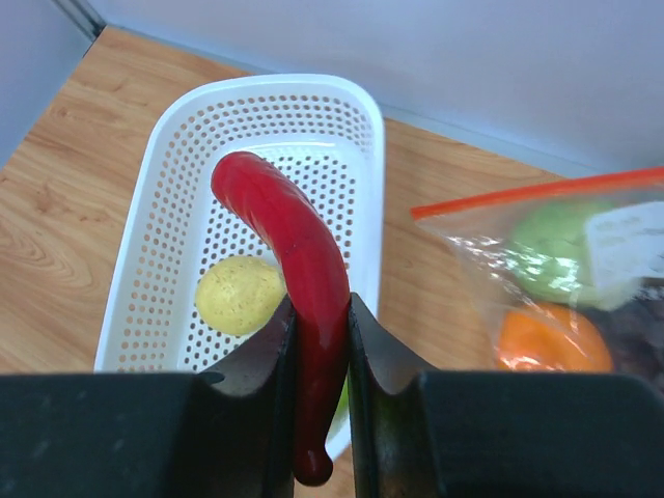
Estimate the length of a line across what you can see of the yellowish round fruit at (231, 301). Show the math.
Physical size ~ 7.7 cm
Opposite edges: (213, 328), (263, 259)
Size in the image = sqrt((263 - 213)**2 + (328 - 259)**2) = 85 px
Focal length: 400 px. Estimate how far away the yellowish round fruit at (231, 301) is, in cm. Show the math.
Distance = focal length * physical size / size in the image = 400 * 7.7 / 85 = 36.2 cm
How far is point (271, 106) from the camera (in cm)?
42.8
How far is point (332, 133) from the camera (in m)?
0.45
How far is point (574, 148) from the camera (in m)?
0.40
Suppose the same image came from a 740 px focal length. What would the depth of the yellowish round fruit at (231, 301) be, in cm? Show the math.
Distance = focal length * physical size / size in the image = 740 * 7.7 / 85 = 67.0 cm
